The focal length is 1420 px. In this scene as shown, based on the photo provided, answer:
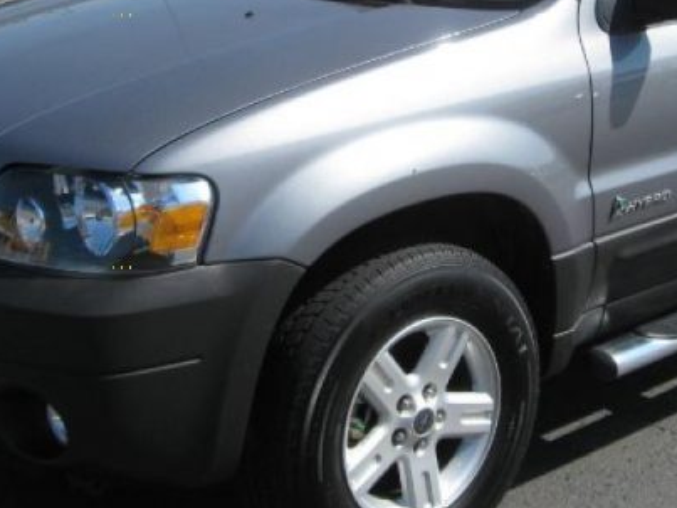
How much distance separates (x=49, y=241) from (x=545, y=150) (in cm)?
120

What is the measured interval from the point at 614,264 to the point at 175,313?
132 centimetres

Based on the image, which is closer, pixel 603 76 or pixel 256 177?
pixel 256 177

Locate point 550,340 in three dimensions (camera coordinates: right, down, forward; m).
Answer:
(0.54, 0.22, 3.61)

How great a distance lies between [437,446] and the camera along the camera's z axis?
11.4 ft

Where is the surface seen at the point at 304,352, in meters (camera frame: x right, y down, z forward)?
(-0.07, 0.20, 2.98)

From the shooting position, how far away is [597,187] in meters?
3.51

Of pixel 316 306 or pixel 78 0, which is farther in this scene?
pixel 78 0

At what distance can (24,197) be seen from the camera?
2.92 m

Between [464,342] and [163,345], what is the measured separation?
0.80 meters

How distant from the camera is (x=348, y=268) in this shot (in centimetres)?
314

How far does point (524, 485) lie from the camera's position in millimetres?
3824

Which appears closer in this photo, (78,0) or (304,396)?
(304,396)

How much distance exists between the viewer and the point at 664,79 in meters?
3.62

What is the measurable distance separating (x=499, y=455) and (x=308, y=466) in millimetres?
624

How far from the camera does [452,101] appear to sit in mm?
3201

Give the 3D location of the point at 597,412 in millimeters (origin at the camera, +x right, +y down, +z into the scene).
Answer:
(787, 484, 4291)

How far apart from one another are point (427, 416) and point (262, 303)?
0.61 meters

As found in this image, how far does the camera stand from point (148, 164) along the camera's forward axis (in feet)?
9.32

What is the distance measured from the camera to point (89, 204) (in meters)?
2.86

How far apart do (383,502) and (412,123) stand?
0.88 metres
